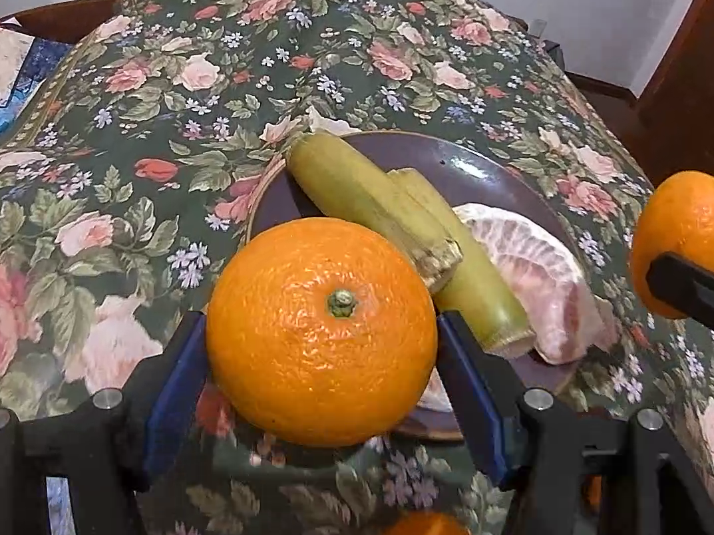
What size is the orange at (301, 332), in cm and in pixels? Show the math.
Real size ≈ 5.9 cm
Opposite edges: (206, 332), (436, 332)
Size in the image = 436 - 206 = 230 px
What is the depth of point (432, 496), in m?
0.139
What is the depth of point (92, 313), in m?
0.153
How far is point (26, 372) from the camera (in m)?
0.126
